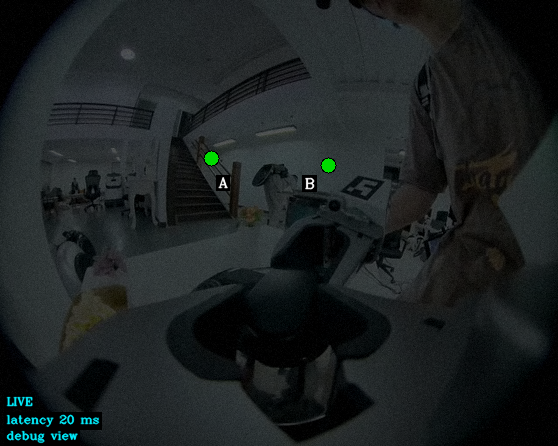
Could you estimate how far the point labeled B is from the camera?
285 centimetres from the camera.

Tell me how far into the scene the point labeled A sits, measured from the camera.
332 centimetres or so.

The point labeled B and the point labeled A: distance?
I get 317 centimetres.

